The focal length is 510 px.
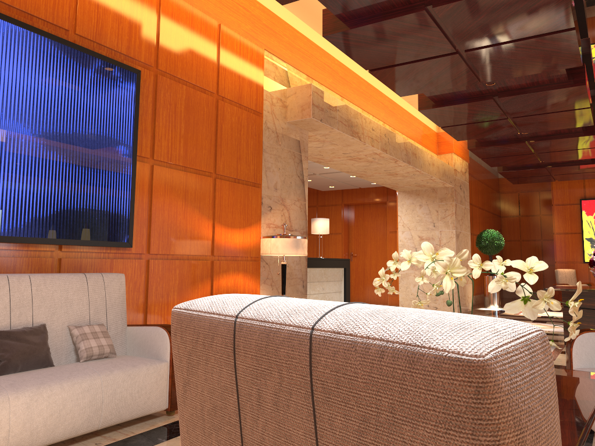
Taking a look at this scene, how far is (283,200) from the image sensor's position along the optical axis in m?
6.11

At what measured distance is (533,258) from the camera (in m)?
1.94

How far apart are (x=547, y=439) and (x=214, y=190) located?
4.75 m

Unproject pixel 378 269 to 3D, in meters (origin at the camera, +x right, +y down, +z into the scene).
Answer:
(2.17, 1.80, 13.77)

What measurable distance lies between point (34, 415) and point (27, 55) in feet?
7.39

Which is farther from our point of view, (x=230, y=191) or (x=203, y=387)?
(x=230, y=191)

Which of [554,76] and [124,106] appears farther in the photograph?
[554,76]

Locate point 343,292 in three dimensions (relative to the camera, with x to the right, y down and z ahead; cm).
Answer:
(95, 187, 1068)

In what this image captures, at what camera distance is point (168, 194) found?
14.7 feet

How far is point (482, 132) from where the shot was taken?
28.8 ft

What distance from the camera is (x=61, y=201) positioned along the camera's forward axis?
357cm

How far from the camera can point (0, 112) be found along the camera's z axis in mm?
3242

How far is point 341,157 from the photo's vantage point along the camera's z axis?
8.26 meters

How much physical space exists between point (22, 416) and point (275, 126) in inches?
164

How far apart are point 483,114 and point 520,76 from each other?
131 cm

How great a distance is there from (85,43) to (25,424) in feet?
8.75

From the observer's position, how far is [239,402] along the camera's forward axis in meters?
0.63

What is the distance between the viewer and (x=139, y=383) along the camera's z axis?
3.18 meters

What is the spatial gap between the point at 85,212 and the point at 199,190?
1.27 meters

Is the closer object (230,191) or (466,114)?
(230,191)

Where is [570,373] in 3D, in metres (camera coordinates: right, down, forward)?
(1.34, 0.84, 2.52)

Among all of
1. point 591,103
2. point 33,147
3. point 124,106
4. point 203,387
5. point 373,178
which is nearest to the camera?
point 203,387

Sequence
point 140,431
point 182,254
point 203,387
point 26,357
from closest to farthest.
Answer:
point 203,387 → point 26,357 → point 140,431 → point 182,254
